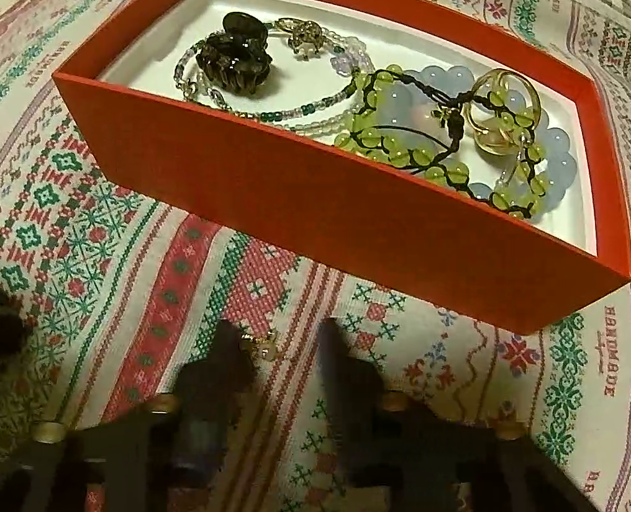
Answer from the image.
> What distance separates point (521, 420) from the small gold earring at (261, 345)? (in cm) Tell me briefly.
The vector from point (521, 420) to the small gold earring at (261, 345) has a length of 9.4cm.
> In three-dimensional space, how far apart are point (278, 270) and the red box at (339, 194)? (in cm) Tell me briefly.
The Euclidean distance from point (278, 270) to the red box at (339, 194) measures 4.4cm.
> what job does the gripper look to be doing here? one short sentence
It seems to be picking up a small gold piece of jewelry from the cloth, perhaps to put it in the box.
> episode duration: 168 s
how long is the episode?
168 s
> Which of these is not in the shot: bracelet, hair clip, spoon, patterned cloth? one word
Spoon
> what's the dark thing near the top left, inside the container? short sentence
It's a dark, shiny claw-style hair clip.
